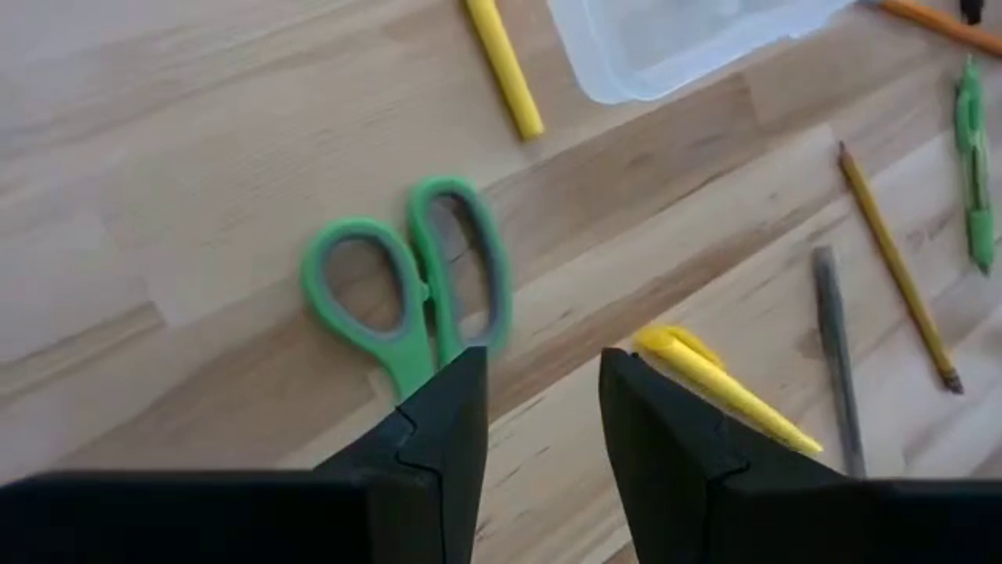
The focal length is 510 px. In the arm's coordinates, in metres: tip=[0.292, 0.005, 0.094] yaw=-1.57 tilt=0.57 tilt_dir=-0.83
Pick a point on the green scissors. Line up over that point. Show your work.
Green scissors: at (398, 345)
Going straight down, the gripper lands at: (431, 343)
Offset right in the picture ~ -0.013 m
Offset up in the picture ~ 0.000 m
Picture right, in the arm's axes = (cos(yaw), sin(yaw)) = (cos(-1.57), sin(-1.57)) = (0.001, -1.000)
Picture up, in the arm's axes = (-sin(yaw), cos(yaw)) = (1.000, 0.001)
Move = offset right * picture right + offset up * picture up = -0.013 * (0.001, -1.000) + 0.000 * (1.000, 0.001) = (0.000, 0.013) m
Goal = tip + move = (0.292, 0.005) + (0.000, 0.013) = (0.292, 0.018) m
Length of the move = sqrt(0.000**2 + 0.013**2) = 0.013 m
Lined up to begin with (within 0.02 m)? 0.013 < 0.02, so yes
